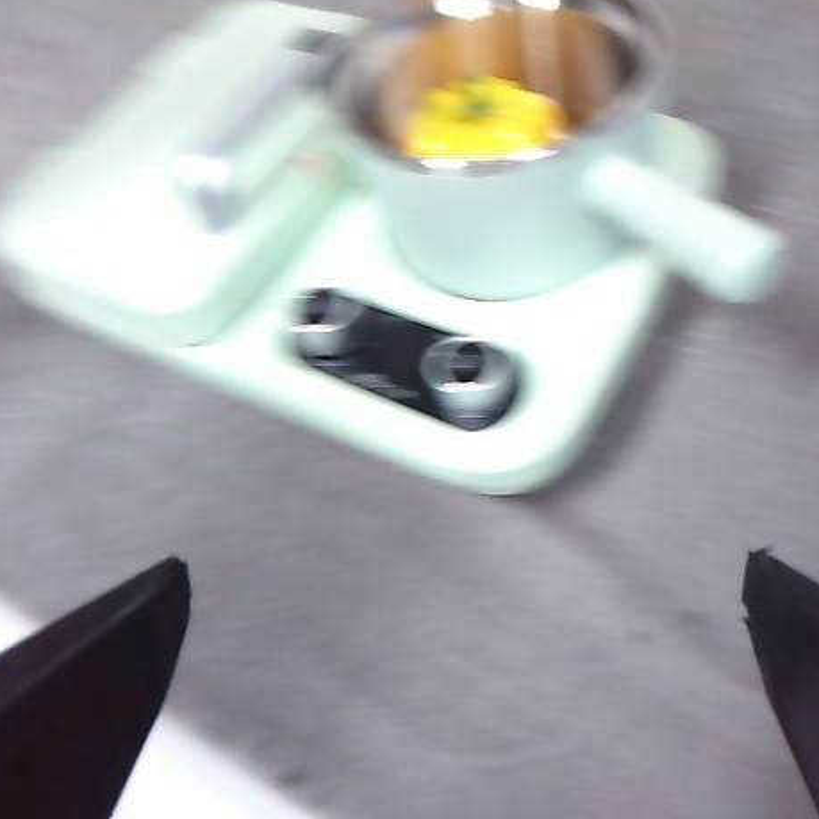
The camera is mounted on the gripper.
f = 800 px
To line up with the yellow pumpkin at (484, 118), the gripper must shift right.
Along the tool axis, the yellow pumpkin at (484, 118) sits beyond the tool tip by 12.9 in.
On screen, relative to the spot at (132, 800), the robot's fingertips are higher.
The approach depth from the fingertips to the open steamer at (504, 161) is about 9.6 in.
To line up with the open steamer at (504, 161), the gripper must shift right.
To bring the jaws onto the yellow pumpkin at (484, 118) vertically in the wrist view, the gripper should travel 2.0 in up.
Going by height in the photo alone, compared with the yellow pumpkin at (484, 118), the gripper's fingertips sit lower.
